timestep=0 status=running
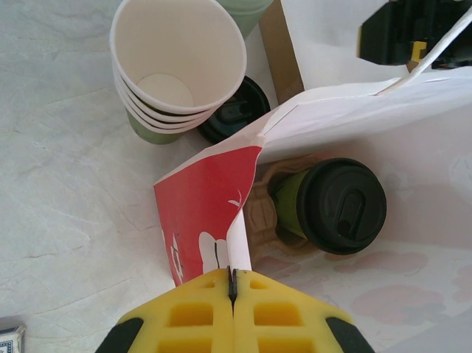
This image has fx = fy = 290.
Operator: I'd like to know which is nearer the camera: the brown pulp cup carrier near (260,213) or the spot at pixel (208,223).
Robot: The spot at pixel (208,223) sits closer.
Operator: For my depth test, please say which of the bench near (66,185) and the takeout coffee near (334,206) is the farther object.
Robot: It would be the bench.
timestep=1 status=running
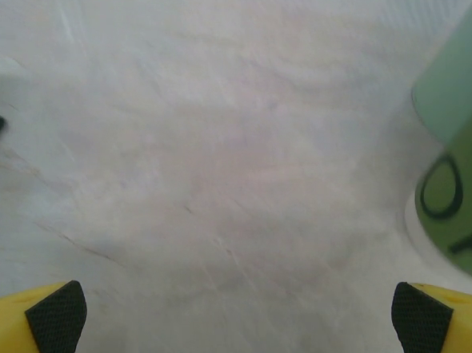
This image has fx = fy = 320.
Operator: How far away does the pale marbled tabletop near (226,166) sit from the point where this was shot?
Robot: Approximately 16.6 cm.
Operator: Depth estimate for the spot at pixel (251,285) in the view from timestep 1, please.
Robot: Approximately 13.2 cm.
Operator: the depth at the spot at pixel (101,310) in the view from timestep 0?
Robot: The camera is 28.8 cm from the spot at pixel (101,310) in the view from timestep 0.
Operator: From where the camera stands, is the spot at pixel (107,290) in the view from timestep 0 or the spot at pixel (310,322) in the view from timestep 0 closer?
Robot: The nearer one is the spot at pixel (310,322) in the view from timestep 0.
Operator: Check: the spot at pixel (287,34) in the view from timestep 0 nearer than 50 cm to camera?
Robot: Yes
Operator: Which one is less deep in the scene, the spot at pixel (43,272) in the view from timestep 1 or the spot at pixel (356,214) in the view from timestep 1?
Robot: That's the spot at pixel (43,272) in the view from timestep 1.
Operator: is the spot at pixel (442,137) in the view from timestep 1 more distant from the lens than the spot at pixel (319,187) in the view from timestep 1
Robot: Yes
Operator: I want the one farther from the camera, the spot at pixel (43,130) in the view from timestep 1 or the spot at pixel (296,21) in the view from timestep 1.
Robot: The spot at pixel (296,21) in the view from timestep 1 is further away.
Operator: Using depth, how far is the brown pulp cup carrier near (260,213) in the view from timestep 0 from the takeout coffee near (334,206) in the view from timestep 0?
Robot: Straight line: 7.5 cm.
